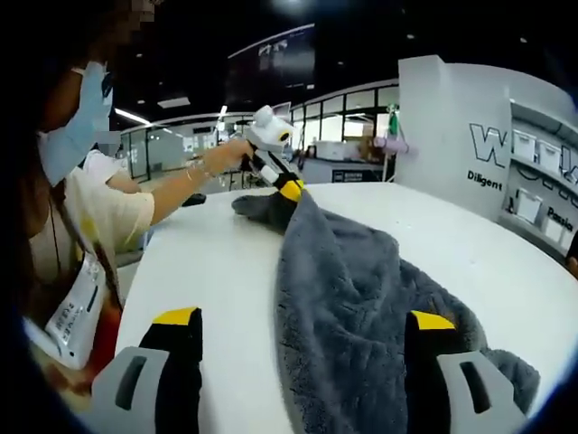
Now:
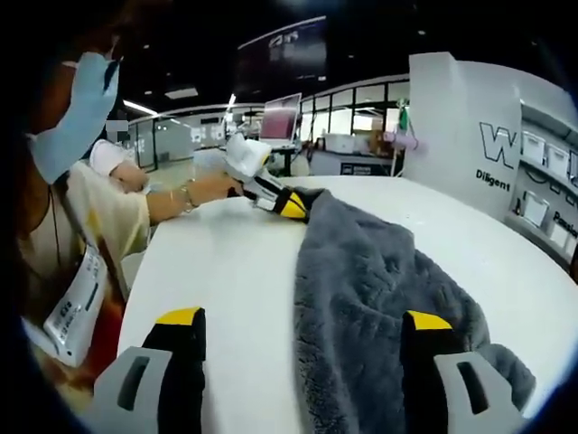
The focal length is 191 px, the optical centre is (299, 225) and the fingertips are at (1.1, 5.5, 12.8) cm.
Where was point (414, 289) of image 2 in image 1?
[402, 304]
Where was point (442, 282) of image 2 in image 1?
[431, 293]
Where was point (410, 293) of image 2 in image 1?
[398, 308]
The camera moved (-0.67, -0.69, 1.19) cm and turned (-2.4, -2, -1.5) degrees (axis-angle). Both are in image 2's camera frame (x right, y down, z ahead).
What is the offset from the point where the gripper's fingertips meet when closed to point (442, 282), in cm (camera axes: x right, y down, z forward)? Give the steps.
Same point in image 1: (431, 293)
Lens distortion: too large to triangulate
Estimated depth ≈ 19.1 cm
Right of the camera ≈ 18.7 cm
Down from the camera ≈ 7.5 cm
From the fingertips = (right, down, depth) − fingertips = (18.7, 7.5, 19.1) − (1.1, 5.5, 12.8) = (17.6, 2.0, 6.3) cm
Would the fingertips close on that exact spot? no
